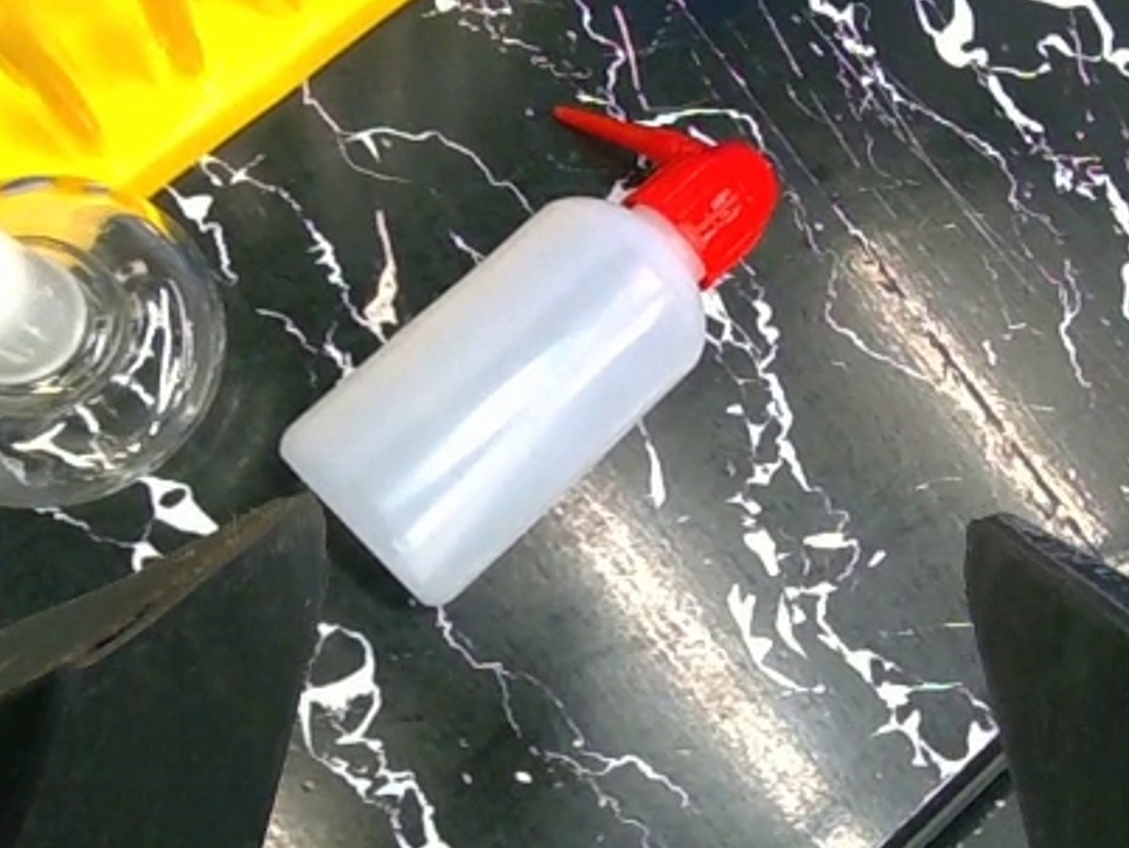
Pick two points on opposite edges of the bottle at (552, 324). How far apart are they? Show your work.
Physical size ≈ 13.8 cm
Endpoints: (365, 545), (703, 147)
Size in pixels = √((703 − 365)² + (545 − 147)²) = 522 px
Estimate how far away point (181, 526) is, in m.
0.292
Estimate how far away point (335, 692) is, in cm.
29.2
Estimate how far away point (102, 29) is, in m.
0.294
